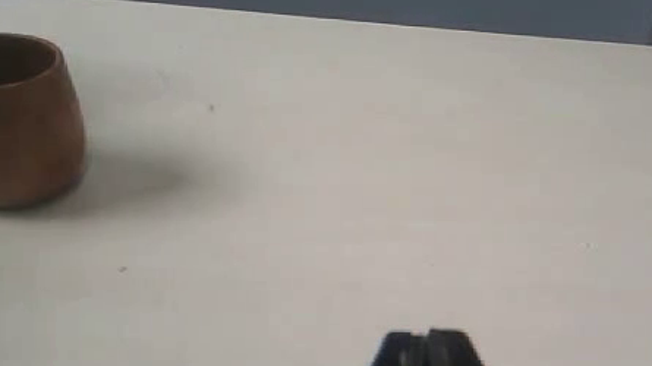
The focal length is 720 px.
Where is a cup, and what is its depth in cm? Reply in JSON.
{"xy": [25, 132], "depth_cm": 36.3}
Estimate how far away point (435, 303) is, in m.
0.376
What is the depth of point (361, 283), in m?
0.382
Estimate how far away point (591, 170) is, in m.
0.504
